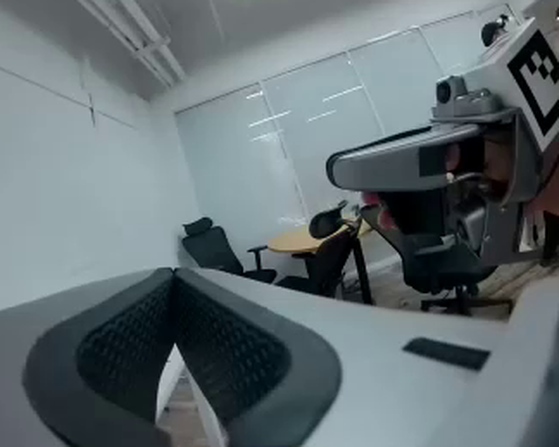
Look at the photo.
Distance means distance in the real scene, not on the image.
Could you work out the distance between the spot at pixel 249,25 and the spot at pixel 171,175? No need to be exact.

About 6 ft.

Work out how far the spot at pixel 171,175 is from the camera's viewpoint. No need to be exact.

About 8 ft.

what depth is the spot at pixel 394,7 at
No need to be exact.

About 8 ft.

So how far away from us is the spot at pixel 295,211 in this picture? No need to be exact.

About 10 ft.

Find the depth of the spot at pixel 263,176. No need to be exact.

About 9 ft.

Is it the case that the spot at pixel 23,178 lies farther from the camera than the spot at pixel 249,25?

No.

